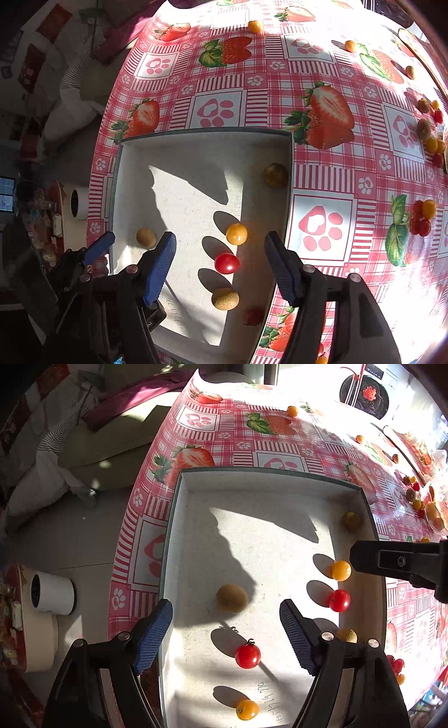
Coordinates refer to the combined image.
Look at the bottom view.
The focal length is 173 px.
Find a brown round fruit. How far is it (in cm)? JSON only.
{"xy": [231, 598], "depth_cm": 13.2}
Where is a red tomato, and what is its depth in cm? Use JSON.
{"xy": [248, 656], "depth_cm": 12.1}
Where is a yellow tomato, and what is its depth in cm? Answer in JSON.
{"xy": [341, 570], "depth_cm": 14.1}
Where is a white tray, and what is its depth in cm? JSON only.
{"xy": [266, 472], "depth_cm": 15.8}
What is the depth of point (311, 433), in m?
0.226
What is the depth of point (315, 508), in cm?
17.7
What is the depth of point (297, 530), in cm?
17.1
